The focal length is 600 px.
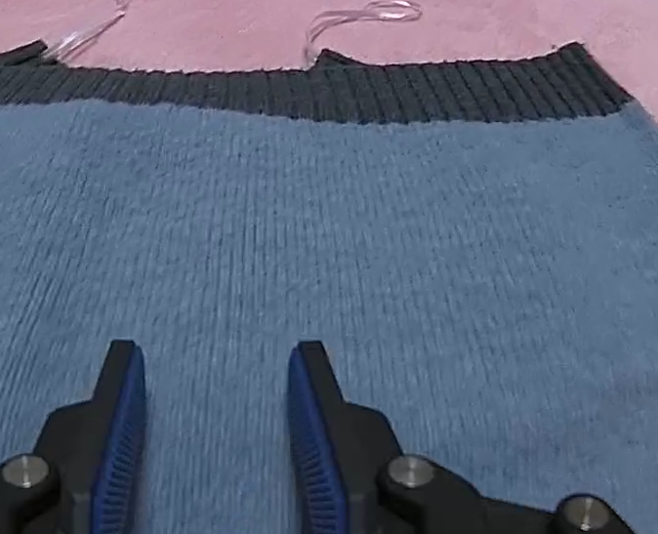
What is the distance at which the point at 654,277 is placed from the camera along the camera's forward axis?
0.18 m

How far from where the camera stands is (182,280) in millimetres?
161

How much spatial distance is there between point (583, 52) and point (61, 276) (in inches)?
9.43

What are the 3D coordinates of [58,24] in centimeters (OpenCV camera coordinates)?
(-14.1, -12.8, 27.5)

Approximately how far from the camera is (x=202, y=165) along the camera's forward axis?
7.41 inches

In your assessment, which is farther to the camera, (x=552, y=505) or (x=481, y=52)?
(x=481, y=52)

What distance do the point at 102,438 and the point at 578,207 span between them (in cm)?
16.9

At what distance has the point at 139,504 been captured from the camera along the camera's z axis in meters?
0.12

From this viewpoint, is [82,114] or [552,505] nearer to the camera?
[552,505]

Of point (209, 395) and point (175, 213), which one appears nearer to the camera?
point (209, 395)

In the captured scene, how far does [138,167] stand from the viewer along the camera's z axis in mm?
183

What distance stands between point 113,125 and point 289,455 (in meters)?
0.13

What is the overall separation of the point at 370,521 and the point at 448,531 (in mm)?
11

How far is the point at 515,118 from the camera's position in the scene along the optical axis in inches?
8.82

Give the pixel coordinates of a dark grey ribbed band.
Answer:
(262,91)

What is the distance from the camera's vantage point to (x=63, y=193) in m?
0.17

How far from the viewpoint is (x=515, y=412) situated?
0.15m

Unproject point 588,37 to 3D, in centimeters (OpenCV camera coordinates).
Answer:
(14.8, -11.9, 29.2)
